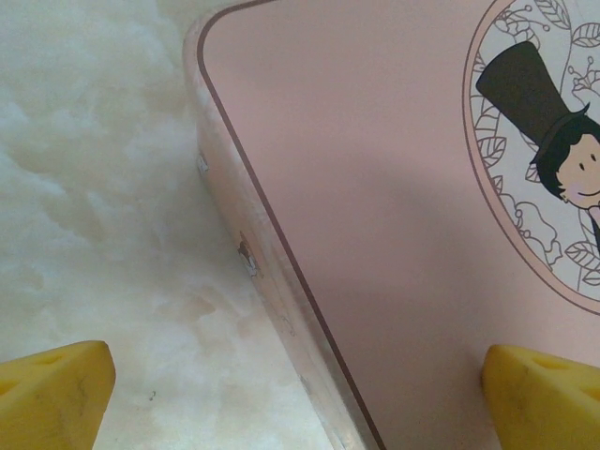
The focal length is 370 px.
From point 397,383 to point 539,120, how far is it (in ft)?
0.304

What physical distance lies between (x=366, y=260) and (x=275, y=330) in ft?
0.282

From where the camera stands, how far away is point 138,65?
0.556ft

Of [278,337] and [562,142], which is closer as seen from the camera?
[562,142]

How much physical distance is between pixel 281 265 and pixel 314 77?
50mm

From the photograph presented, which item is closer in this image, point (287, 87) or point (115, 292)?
point (287, 87)

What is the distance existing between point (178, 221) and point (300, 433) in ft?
0.358

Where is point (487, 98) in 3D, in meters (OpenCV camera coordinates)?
(0.059, -0.040, 0.112)

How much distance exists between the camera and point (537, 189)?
0.368 ft

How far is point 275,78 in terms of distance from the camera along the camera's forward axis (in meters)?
0.094

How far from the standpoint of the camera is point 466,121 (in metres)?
0.109

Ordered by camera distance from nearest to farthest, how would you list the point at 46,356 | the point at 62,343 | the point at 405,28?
the point at 46,356 → the point at 405,28 → the point at 62,343

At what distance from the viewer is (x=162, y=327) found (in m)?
0.156

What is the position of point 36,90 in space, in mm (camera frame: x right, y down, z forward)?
(-111, -60, 158)

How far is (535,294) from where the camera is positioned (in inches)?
4.19

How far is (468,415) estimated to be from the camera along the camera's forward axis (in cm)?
9.5

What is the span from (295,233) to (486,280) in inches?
2.24

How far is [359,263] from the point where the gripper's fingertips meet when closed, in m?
0.030

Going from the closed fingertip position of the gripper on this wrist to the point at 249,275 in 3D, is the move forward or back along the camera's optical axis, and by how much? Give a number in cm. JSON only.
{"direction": "forward", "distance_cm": 7.3}

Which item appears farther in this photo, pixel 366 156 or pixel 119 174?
pixel 119 174

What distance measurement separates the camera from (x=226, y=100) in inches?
3.54

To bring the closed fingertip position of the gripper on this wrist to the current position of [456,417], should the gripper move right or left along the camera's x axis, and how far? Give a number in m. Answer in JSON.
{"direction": "right", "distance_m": 0.041}

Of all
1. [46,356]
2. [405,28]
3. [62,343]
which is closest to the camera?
[46,356]

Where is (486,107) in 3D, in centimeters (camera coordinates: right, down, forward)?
(5.9, -3.7, 11.2)

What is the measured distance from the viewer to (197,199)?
0.550 feet

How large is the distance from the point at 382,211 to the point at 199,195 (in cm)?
9.7

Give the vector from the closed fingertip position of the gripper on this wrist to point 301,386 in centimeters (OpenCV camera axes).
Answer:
(0.3, 3.8, 7.3)
